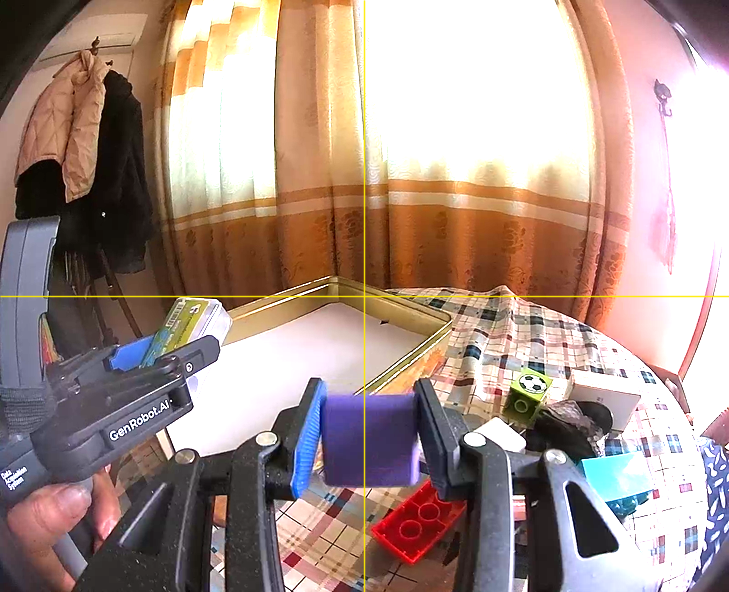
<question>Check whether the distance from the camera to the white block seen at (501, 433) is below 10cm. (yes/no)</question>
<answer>no</answer>
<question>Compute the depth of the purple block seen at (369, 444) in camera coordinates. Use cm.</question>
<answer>I'd say 9.5cm.</answer>
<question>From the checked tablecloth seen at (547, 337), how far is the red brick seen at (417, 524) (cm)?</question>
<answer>approx 29.5cm</answer>
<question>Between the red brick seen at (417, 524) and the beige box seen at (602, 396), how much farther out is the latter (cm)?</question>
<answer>4.8cm, approximately.</answer>
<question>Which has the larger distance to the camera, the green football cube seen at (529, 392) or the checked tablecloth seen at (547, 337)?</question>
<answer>Farther: the checked tablecloth</answer>
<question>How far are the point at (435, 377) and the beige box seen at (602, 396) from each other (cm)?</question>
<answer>It comes to 16.9cm.</answer>
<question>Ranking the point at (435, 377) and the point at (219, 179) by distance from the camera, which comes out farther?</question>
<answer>The point at (219, 179) is further away.</answer>
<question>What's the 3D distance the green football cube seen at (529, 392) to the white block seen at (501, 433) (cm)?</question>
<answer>Roughly 4.6cm in a straight line.</answer>
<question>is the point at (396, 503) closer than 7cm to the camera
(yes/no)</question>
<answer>no</answer>
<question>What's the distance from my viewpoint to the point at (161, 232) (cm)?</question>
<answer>118.9cm from the camera.</answer>
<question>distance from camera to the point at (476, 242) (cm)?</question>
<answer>63.4cm from the camera.</answer>
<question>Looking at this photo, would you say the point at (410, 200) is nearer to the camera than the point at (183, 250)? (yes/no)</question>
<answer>yes</answer>
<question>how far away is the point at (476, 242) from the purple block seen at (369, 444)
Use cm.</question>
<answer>The distance is about 64.0cm.</answer>
